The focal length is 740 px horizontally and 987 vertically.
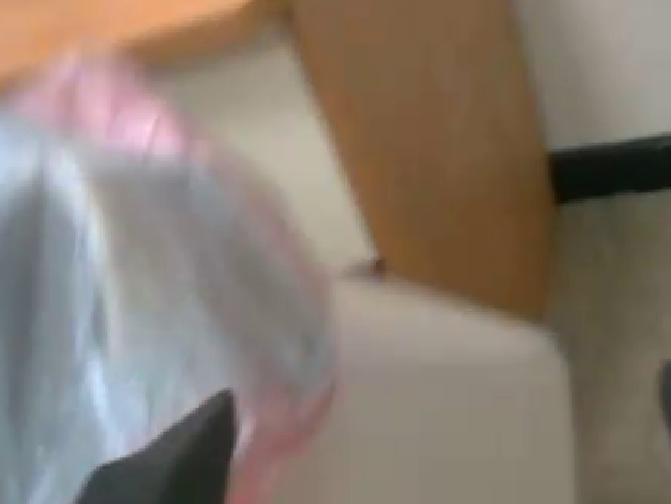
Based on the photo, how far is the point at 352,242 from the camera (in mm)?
494

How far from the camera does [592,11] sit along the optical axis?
744 millimetres

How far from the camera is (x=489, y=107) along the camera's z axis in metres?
0.68

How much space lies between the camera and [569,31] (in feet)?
2.52

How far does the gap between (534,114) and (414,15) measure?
0.31m

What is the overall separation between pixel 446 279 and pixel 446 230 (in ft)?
0.10

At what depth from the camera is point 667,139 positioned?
801 mm

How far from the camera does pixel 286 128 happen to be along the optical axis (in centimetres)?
45.3

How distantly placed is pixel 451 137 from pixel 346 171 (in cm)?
15.7

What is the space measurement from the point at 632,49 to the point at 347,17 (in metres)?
0.43

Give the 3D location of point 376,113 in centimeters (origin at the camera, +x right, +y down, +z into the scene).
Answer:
(2.7, -6.5, 48.2)

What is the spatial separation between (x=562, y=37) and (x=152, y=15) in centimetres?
48.1

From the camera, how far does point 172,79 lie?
1.476ft

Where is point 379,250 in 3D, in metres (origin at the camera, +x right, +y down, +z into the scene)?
(0.030, 0.000, 0.491)

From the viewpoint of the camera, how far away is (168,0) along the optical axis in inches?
17.21

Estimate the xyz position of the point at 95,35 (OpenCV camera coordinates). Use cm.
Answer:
(-13.9, -9.3, 45.6)

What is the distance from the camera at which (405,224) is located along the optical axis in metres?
0.51
